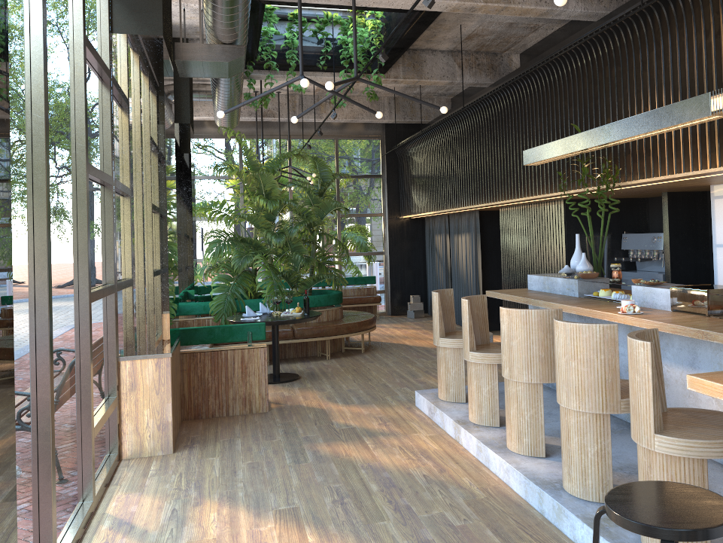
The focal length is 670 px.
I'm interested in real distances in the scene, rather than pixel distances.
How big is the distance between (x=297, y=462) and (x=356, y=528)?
1.27 metres

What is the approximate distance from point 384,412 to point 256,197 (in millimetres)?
4445

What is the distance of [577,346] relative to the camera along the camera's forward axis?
11.8 ft

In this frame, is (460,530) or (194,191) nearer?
(460,530)

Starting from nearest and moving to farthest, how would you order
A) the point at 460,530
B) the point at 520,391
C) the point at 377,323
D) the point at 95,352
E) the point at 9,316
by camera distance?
1. the point at 9,316
2. the point at 460,530
3. the point at 520,391
4. the point at 95,352
5. the point at 377,323

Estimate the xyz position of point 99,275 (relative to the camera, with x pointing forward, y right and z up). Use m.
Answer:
(5.00, -1.87, -0.02)

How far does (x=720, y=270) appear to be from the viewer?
20.2 feet

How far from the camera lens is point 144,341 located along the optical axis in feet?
17.7

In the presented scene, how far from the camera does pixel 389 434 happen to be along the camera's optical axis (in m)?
5.61

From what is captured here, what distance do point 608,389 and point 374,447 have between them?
7.43 feet

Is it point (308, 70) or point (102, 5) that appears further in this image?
point (308, 70)

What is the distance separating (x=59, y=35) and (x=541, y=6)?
4766mm

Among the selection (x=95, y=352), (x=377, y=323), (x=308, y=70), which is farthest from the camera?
(x=377, y=323)

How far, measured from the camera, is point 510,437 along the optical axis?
15.0ft

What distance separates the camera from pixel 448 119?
33.9 ft

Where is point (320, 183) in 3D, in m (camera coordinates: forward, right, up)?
(10.22, -0.62, 1.35)

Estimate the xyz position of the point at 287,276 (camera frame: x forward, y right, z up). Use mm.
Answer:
(9663, -1039, -56)

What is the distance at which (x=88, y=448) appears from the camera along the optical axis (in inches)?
171

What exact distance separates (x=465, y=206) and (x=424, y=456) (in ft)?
18.7

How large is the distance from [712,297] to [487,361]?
5.56ft

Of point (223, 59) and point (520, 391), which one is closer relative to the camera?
point (520, 391)

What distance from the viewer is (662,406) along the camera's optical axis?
3239 mm

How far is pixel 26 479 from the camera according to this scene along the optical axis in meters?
3.21
